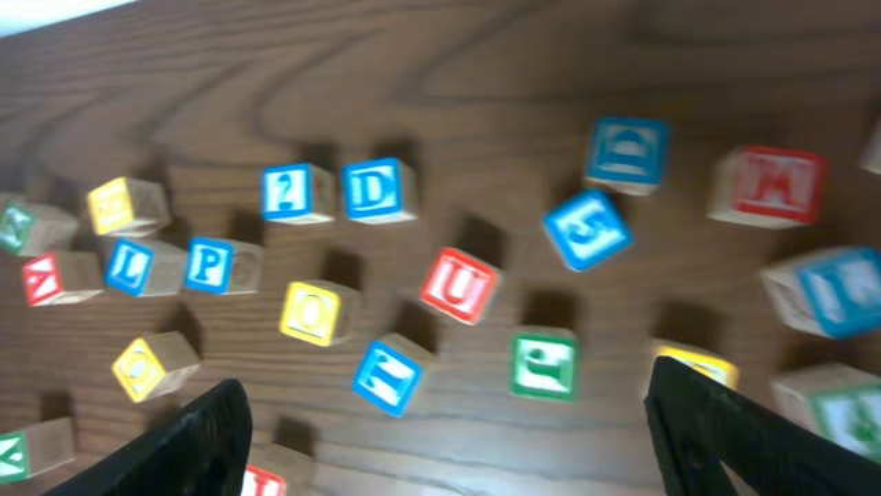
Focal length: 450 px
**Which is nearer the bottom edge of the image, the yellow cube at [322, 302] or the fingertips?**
The fingertips

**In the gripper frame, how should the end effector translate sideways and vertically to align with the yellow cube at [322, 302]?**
Left by 6.2 cm; down by 5.7 cm

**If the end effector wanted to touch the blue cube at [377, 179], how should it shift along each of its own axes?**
Left by 3.2 cm; up by 0.4 cm; forward by 15.9 cm

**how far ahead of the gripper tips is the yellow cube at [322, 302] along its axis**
~13.5 cm

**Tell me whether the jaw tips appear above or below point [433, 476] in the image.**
Above

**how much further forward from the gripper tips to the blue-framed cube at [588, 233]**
~12.2 cm

